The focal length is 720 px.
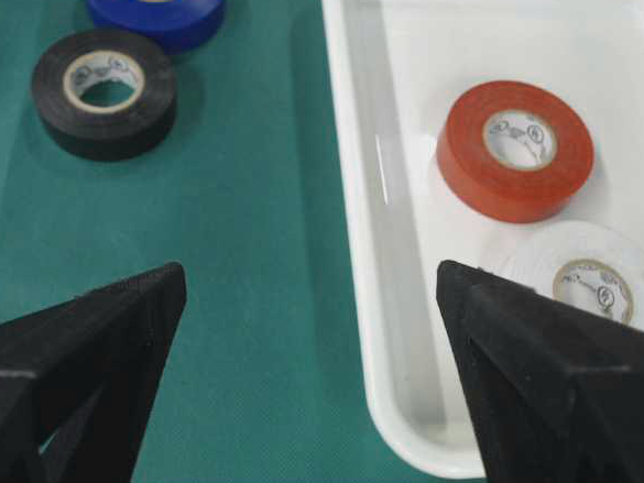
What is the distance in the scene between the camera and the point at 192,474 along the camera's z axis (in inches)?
10.65

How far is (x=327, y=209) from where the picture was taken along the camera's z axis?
0.335m

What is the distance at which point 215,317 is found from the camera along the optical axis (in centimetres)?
30.2

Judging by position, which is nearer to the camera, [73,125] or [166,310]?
[166,310]

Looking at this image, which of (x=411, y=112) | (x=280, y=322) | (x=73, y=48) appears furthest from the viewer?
(x=411, y=112)

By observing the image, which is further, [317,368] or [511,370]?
[317,368]

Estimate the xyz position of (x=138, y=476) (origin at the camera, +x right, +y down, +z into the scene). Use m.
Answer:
(-0.070, 0.089, 0.268)

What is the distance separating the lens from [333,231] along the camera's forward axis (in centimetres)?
33.0

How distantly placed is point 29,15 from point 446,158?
0.731ft

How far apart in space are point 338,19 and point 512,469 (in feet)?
0.877

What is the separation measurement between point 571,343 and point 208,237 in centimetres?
23.8

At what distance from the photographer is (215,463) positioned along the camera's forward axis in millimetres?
274

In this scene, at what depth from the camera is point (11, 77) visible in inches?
13.63

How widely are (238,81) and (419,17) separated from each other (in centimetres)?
11.3

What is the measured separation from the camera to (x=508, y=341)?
111 millimetres

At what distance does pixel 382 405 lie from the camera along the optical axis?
257 mm

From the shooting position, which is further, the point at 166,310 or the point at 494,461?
the point at 166,310

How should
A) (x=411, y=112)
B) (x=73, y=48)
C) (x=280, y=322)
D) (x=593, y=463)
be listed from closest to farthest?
1. (x=593, y=463)
2. (x=280, y=322)
3. (x=73, y=48)
4. (x=411, y=112)

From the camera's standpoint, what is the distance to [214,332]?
0.299 m

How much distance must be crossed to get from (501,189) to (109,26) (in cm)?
20.7

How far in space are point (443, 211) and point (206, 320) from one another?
0.406 ft

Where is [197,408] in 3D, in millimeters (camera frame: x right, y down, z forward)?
(-50, 67, 283)

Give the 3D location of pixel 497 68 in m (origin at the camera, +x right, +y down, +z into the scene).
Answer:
(0.095, -0.094, 0.392)
